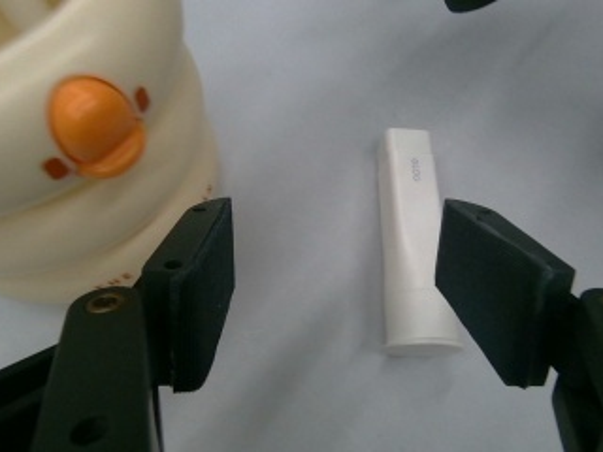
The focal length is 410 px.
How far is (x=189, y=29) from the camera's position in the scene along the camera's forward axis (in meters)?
0.209

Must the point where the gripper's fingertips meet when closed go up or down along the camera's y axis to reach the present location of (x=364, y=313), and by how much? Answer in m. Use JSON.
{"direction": "down", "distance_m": 0.027}

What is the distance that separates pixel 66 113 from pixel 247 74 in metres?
0.137

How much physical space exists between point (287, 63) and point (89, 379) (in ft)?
0.597

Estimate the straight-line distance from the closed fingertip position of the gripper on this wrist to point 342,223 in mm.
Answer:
58

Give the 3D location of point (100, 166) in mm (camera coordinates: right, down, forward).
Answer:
(-41, -12, 84)

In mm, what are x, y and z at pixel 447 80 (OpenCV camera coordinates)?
(74, -74, 206)

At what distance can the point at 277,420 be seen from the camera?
0.452ft

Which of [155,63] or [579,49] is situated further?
[579,49]

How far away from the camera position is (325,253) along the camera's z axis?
6.44 inches

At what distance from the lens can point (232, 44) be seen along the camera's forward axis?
0.677 feet

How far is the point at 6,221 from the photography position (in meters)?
0.093

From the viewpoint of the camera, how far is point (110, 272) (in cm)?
12.6

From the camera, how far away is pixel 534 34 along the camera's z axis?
0.224 m

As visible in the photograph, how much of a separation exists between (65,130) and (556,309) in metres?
0.096

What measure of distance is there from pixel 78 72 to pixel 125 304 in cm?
4.4

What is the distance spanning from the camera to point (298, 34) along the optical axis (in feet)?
0.695

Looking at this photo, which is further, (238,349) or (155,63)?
(238,349)

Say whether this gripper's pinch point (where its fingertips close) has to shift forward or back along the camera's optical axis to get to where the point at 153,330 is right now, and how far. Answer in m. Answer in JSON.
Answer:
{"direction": "back", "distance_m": 0.041}

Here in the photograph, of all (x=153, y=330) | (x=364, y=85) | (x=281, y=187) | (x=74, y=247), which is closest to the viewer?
(x=153, y=330)

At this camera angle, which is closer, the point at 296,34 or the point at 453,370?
the point at 453,370

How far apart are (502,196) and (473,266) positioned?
0.106m

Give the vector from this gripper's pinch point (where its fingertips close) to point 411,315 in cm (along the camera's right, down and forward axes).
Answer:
(2.5, 2.4, 2.5)

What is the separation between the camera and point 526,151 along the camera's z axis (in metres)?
0.192

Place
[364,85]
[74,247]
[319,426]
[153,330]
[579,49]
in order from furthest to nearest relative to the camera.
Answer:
[579,49], [364,85], [319,426], [74,247], [153,330]

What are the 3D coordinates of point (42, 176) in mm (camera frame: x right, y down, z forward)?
(-50, -10, 80)

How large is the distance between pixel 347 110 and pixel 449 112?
0.050m
